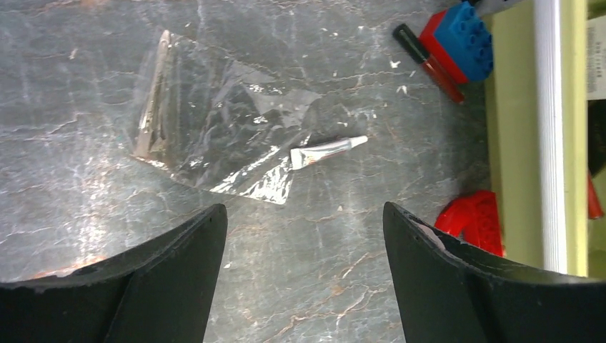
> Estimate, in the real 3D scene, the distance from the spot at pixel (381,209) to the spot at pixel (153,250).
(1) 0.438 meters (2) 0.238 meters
2
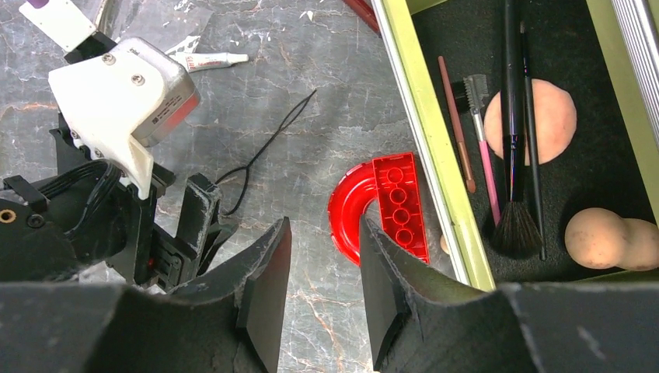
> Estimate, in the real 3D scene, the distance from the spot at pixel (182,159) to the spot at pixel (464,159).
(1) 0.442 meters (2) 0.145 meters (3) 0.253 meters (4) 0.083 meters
3
